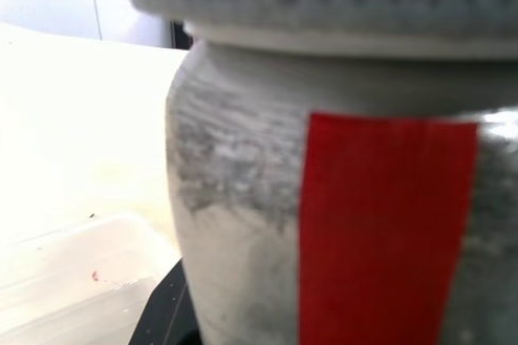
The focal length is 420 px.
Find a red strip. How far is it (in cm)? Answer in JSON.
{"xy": [385, 274], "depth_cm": 5.4}
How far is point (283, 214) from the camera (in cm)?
5.4
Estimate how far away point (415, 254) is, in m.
0.054
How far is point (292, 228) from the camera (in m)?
0.054
